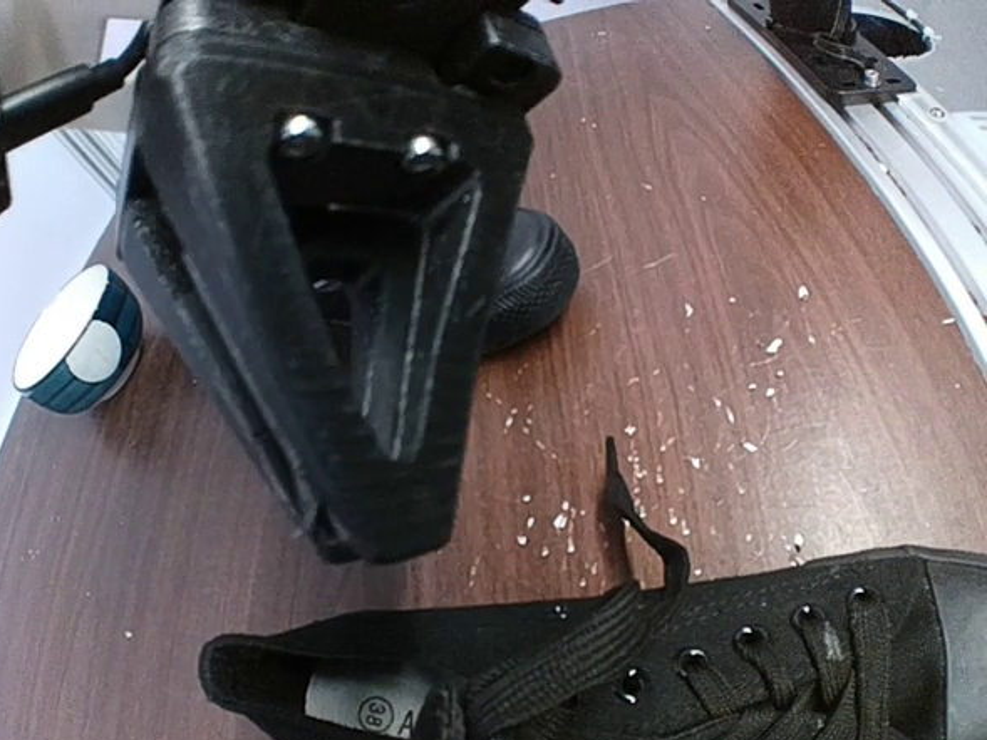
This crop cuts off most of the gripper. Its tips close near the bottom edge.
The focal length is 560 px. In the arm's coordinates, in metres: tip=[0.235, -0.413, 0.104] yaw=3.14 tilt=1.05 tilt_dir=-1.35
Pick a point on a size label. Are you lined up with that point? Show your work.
Size label: at (377, 702)
Spot straight below the gripper: (571, 725)
Error right in the picture ≈ -0.060 m
Error up in the picture ≈ 0.008 m
Picture right, in the arm's axes = (cos(yaw), sin(yaw)) = (cos(3.14), sin(3.14)) = (-1.000, 0.002)
Picture up, in the arm's axes = (-sin(yaw), cos(yaw)) = (-0.002, -1.000)
Move = error right × picture right + error up × picture up = -0.060 × (-1.000, 0.002) + 0.008 × (-0.002, -1.000) = (0.060, -0.008) m
New position = tip + move = (0.235, -0.413) + (0.060, -0.008) = (0.295, -0.421) m
Length of the move = √(0.060² + (-0.008)²) = 0.061 m
Lined up (within 0.02 m)? 0.061 ≥ 0.02, so no
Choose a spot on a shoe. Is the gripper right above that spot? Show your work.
Shoe: at (821, 682)
Spot straight below the gripper: (571, 725)
Error right in the picture ≈ 0.072 m
Error up in the picture ≈ 0.000 m
Picture right, in the arm's axes = (cos(yaw), sin(yaw)) = (cos(3.14), sin(3.14)) = (-1.000, 0.002)
Picture up, in the arm's axes = (-sin(yaw), cos(yaw)) = (-0.002, -1.000)
Move = error right × picture right + error up × picture up = 0.072 × (-1.000, 0.002) + 0.000 × (-0.002, -1.000) = (-0.072, 0.000) m
New position = tip + move = (0.235, -0.413) + (-0.072, 0.000) = (0.163, -0.413) m
Length of the move = √((-0.072)² + 0.000²) = 0.072 m
Lined up (within 0.02 m)? 0.072 ≥ 0.02, so no
